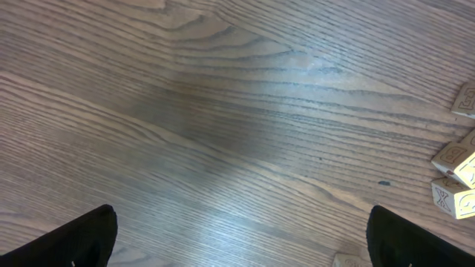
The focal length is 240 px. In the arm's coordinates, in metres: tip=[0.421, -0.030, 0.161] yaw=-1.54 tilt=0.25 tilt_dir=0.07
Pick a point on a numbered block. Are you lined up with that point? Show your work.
Numbered block: at (462, 107)
Where the gripper would land: (239, 134)
Error right in the image: about 0.217 m
Error up in the image: about 0.034 m
Image right, in the arm's axes = (cos(yaw), sin(yaw)) = (cos(-1.54), sin(-1.54)) = (0.031, -1.000)
Image up, in the arm's axes = (-sin(yaw), cos(yaw)) = (1.000, 0.031)
Move = error right * image right + error up * image up = 0.217 * (0.031, -1.000) + 0.034 * (1.000, 0.031) = (0.041, -0.216) m
Target = tip + move = (0.421, -0.030) + (0.041, -0.216) = (0.462, -0.246) m
Length of the move = sqrt(0.041^2 + (-0.216)^2) = 0.220 m
Lined up (within 0.02 m)? 0.220 >= 0.02, so no
